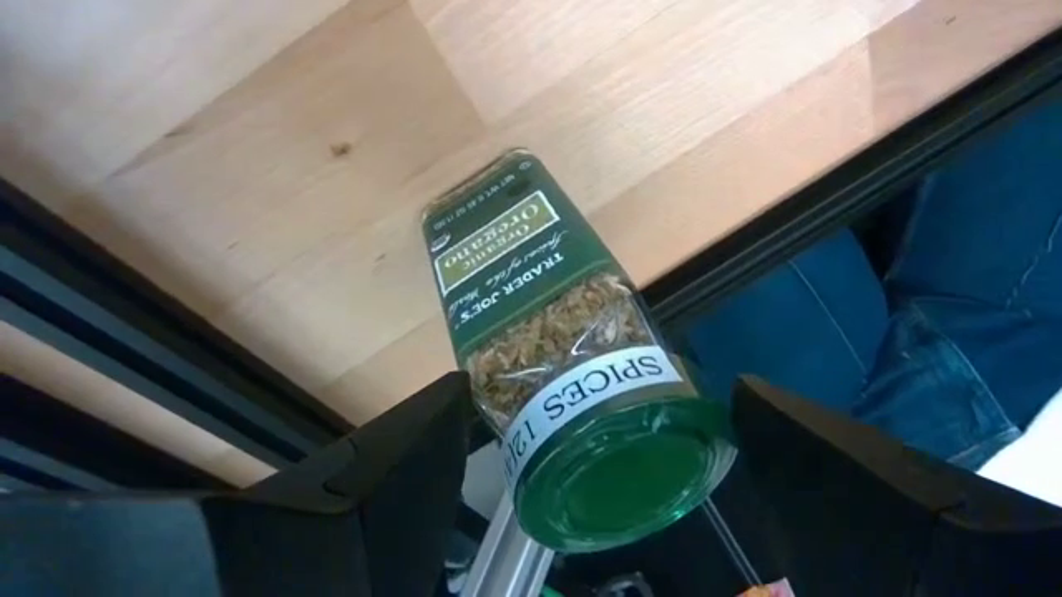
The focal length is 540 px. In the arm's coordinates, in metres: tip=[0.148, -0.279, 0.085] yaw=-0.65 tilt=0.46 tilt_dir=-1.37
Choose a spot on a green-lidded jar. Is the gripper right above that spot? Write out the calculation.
Green-lidded jar: pixel (618, 448)
Spot straight below the gripper: (585, 397)
Offset right in the picture ≈ -0.002 m
Offset up in the picture ≈ 0.006 m (measured parallel to the ground, though from here the point appears below the landing spot)
Picture right, in the arm's axes = (cos(yaw), sin(yaw)) = (cos(-0.65), sin(-0.65)) = (0.796, -0.605)
Picture up, in the arm's axes = (-sin(yaw), cos(yaw)) = (0.605, 0.796)
Move = offset right × picture right + offset up × picture up = -0.002 × (0.796, -0.605) + 0.006 × (0.605, 0.796) = (0.002, 0.006) m
Target = tip + move = (0.148, -0.279) + (0.002, 0.006) = (0.150, -0.273) m
Distance to move = √(0.002² + 0.006²) = 0.006 m
Lined up (within 0.02 m)? 0.006 < 0.02, so yes
